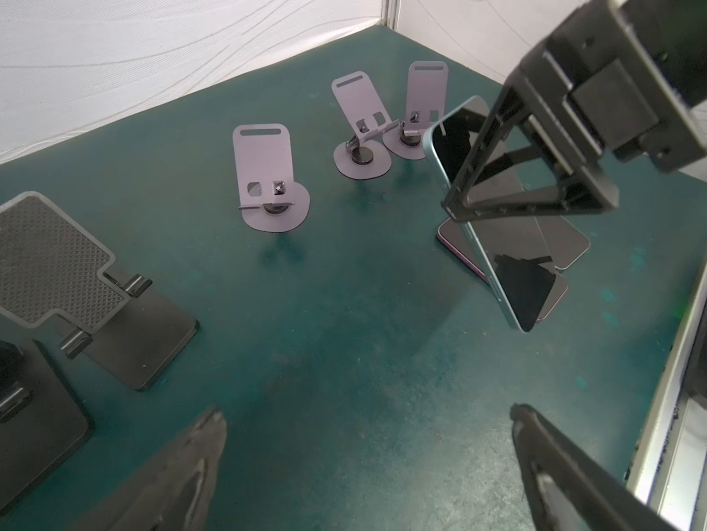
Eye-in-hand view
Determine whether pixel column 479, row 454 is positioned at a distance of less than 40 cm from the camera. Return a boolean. true
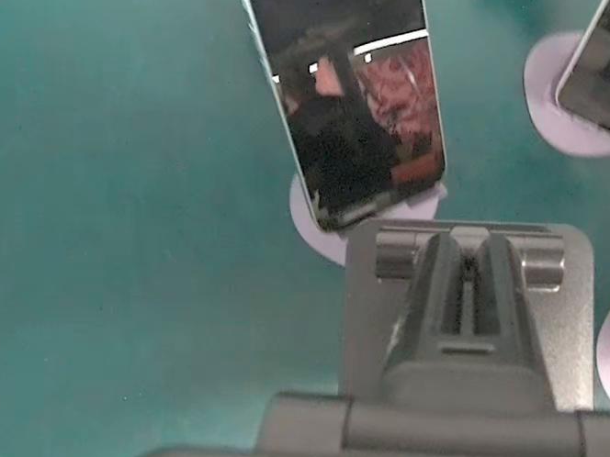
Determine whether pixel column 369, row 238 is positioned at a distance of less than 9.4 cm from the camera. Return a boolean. false
